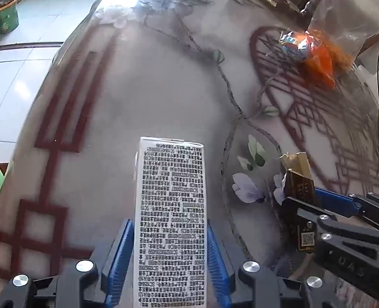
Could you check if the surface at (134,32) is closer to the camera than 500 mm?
Yep

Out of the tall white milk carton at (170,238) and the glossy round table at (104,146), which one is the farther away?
glossy round table

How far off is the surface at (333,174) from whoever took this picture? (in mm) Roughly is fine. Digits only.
244

